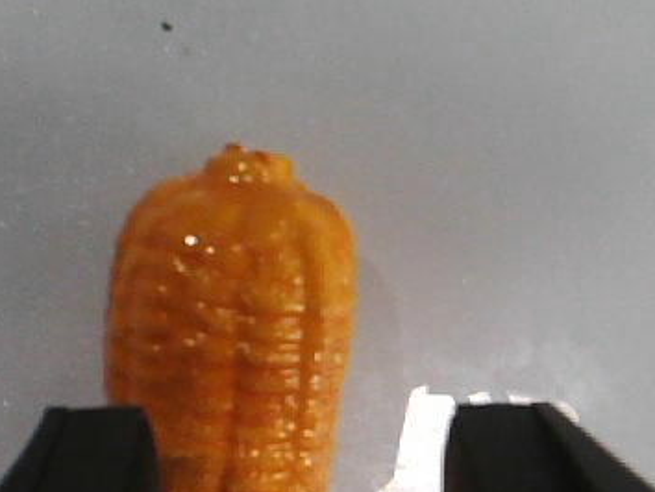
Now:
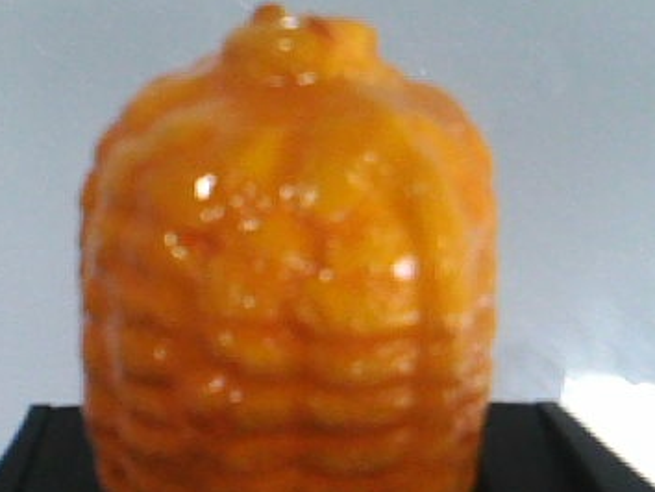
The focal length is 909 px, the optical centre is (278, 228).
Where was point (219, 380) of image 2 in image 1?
moved
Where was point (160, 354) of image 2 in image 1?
moved
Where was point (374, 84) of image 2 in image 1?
moved
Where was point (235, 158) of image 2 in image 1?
moved
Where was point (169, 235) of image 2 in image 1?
moved
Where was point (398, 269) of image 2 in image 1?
moved
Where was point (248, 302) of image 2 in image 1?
moved
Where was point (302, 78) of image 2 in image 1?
moved
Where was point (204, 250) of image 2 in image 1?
moved
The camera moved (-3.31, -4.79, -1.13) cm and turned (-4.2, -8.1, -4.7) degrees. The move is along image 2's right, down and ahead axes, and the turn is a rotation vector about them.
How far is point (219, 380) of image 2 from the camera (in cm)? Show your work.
In image 1: it moved, so can't triangulate
Depth by eye ≈ 7.7 cm
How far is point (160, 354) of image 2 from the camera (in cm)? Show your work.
In image 1: it moved, so can't triangulate
Depth by eye ≈ 7.9 cm
